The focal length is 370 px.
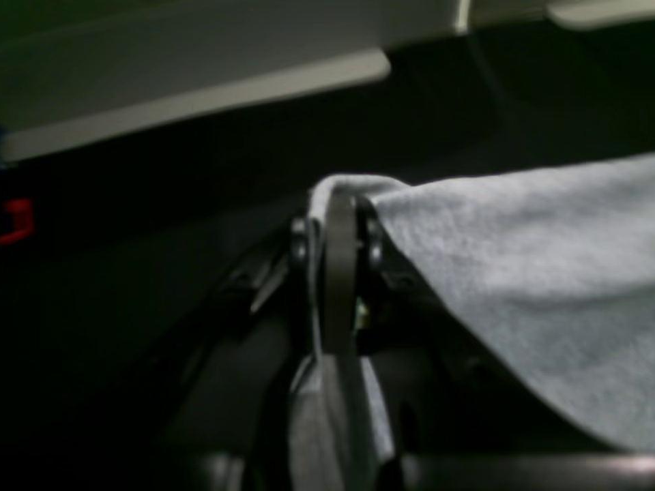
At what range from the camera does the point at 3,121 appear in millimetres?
459

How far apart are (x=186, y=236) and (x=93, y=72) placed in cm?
26.5

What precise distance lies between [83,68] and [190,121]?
0.443 ft

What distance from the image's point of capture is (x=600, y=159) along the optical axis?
1.121ft

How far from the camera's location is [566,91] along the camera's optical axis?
0.40 m

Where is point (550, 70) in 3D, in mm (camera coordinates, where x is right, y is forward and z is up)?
(260, 428, 204)

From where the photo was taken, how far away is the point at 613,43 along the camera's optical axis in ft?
1.45

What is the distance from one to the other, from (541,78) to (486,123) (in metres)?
0.10

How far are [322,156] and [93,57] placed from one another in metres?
0.30

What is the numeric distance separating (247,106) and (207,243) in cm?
20.5

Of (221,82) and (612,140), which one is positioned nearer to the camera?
(612,140)

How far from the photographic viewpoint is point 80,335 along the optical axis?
0.976ft

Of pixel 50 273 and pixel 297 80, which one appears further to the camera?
pixel 297 80

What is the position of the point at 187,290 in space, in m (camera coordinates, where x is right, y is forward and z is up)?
(-0.118, 0.312, -0.038)

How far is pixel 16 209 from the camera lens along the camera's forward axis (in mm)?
390

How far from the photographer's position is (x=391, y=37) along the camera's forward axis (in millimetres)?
492

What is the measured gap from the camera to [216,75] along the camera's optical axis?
0.48m

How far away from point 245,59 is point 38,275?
0.34 m

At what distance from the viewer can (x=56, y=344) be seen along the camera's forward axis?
0.29m

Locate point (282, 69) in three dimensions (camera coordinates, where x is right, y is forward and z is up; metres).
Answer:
(-0.060, 0.490, 0.232)
